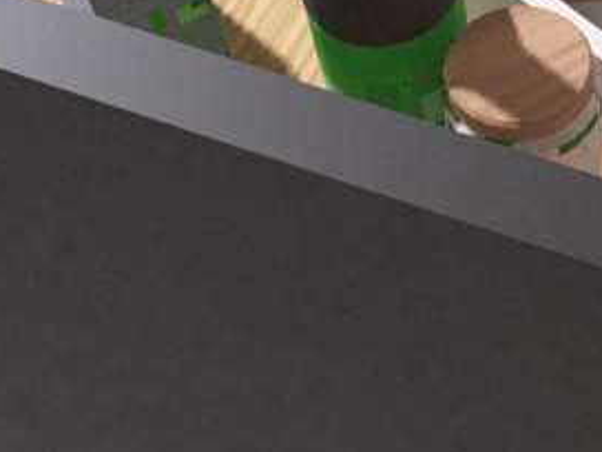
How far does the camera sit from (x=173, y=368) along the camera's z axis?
55.0 centimetres

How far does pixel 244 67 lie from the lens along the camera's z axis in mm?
423

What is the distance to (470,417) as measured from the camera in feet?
1.580

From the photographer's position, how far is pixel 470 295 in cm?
42.2

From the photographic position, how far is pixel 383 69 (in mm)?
906

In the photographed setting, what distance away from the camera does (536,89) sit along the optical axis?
33.98 inches
